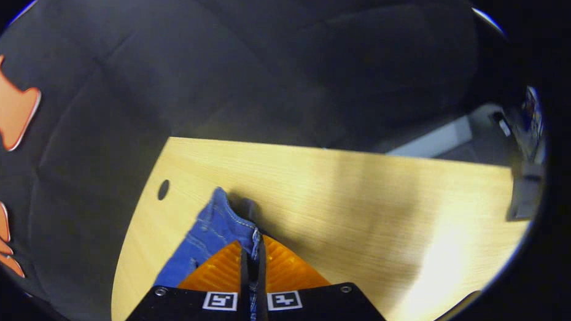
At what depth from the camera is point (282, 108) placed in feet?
1.895

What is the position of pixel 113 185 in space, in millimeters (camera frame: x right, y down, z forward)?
(-430, 77, 355)

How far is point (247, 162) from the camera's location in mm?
264

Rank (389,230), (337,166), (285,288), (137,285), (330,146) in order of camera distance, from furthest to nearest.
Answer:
(330,146)
(137,285)
(337,166)
(389,230)
(285,288)

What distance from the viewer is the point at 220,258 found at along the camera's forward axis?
0.100 metres

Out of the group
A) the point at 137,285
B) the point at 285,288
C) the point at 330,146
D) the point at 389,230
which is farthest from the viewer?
the point at 330,146

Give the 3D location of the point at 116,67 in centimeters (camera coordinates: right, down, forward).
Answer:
(-39.1, -26.1, 28.8)

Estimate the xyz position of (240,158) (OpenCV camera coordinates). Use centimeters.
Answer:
(-6.4, -0.3, 27.6)

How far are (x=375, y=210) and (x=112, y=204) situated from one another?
567 millimetres

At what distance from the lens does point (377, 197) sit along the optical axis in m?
0.157

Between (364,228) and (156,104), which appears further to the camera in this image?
(156,104)

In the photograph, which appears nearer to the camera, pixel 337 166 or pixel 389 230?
pixel 389 230

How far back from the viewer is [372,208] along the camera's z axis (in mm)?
155

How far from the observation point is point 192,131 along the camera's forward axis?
1.761ft

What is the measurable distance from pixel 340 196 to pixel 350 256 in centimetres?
6.3

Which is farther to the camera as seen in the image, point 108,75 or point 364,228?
point 108,75

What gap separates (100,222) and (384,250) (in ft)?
1.974

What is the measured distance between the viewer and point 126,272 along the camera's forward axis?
0.313m

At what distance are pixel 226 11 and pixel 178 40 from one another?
13.6 cm

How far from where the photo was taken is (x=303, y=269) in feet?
0.309

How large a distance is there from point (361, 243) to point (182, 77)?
51.4 centimetres

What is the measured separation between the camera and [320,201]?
7.25 inches

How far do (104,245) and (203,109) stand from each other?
55.4 cm
